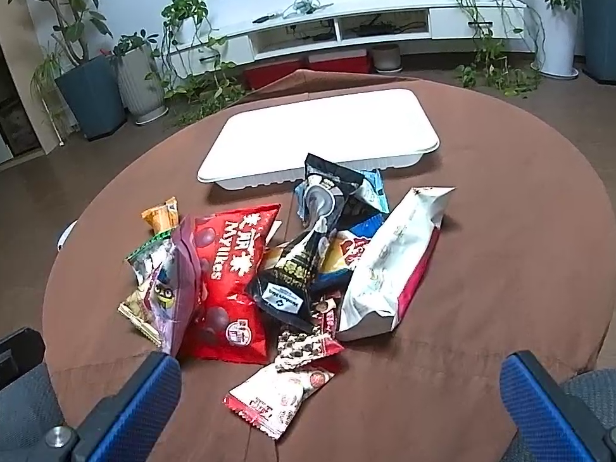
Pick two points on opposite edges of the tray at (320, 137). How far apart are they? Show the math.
True size ~ 28.4 cm
Edge pixels: (207, 153), (431, 123)
Size in the image = sqrt((431 - 207)**2 + (153 - 123)**2) = 226 px
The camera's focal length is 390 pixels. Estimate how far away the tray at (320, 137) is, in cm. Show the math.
Distance from the camera = focal length * true size / size in the image = 390 * 28.4 / 226 = 49.0 cm
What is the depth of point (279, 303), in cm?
25.1
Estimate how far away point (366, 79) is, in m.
0.670
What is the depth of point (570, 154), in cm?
42.5
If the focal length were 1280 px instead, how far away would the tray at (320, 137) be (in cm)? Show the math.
Distance from the camera = focal length * true size / size in the image = 1280 * 28.4 / 226 = 160.8 cm
